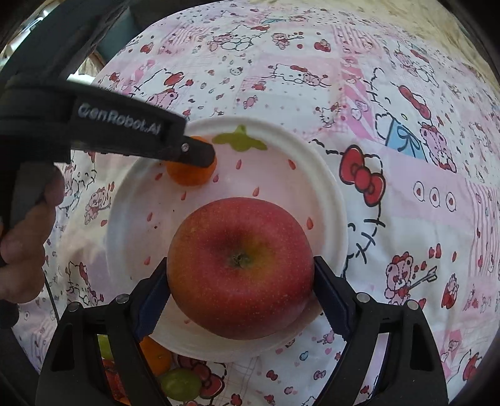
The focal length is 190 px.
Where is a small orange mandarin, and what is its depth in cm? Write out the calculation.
Pixel: (183, 174)
Edges: (168, 174), (214, 170)
Span in pixels = √((214 - 168)² + (174 - 170)²) = 46 px
Real span ≈ 3.9 cm
Depth = focal length · real span / span in pixels = 190 · 3.9 / 46 = 16.1 cm
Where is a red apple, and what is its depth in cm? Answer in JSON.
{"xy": [240, 267], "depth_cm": 7.2}
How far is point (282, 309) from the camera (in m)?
0.069
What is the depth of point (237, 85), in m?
0.188
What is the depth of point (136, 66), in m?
0.242
